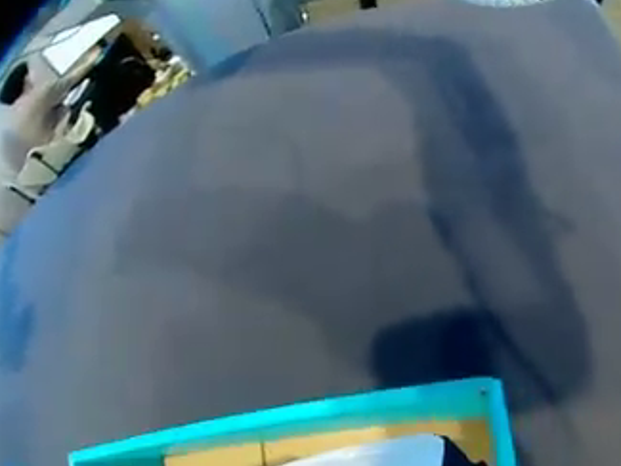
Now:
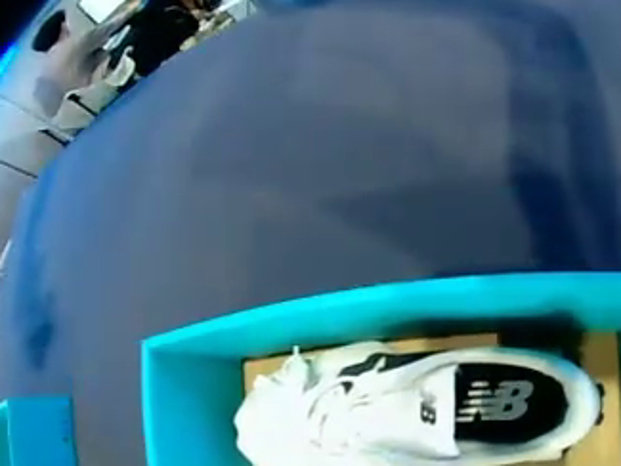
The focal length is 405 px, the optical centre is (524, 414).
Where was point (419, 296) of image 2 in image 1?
[248, 427]
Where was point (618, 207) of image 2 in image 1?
[488, 274]
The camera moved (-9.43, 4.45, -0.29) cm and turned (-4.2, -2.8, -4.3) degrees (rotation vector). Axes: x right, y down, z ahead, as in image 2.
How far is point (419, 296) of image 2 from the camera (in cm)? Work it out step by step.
Same point in image 1: (248, 427)
Lens distortion: too large to triangulate
Depth ≈ 20.6 cm
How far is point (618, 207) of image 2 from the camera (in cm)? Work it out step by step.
Same point in image 1: (488, 274)
Lens distortion: too large to triangulate
Depth ≈ 34.4 cm
